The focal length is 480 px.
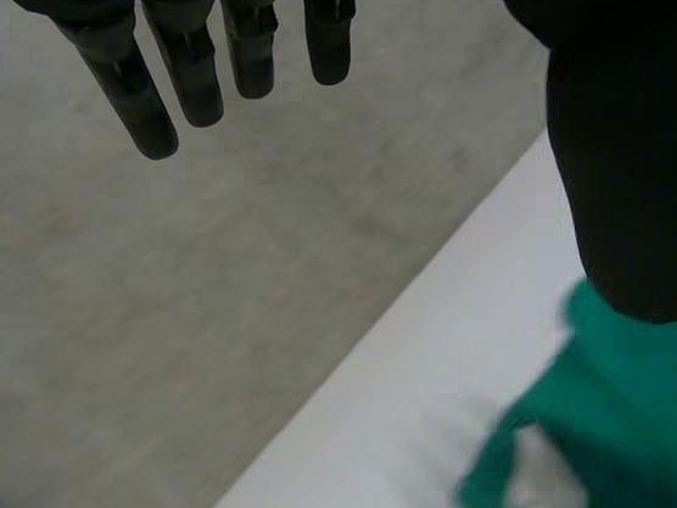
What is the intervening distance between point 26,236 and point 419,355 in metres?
0.511

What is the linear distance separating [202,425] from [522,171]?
593mm

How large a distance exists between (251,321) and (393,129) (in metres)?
0.346

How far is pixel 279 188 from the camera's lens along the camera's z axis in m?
0.674

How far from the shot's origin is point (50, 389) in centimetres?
60.9

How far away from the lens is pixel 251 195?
0.666 metres

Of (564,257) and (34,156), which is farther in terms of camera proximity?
(34,156)

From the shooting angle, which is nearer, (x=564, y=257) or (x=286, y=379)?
(x=564, y=257)

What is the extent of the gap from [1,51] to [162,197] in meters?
0.265

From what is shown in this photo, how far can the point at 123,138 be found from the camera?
0.633 meters

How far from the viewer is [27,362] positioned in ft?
1.982

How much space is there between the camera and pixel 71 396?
24.14 inches

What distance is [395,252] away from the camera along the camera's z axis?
2.317 feet

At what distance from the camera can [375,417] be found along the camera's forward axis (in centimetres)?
48.3

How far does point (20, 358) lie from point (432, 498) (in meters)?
0.548

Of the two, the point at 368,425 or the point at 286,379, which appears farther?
the point at 286,379

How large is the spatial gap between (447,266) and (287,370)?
26.7 centimetres

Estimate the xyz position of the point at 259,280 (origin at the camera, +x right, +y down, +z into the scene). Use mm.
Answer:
(-109, 37, 665)

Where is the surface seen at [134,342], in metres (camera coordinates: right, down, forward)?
(-0.270, 0.118, 0.630)

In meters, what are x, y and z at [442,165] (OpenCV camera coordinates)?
(0.157, -0.135, 0.725)

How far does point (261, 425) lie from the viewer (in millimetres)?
661
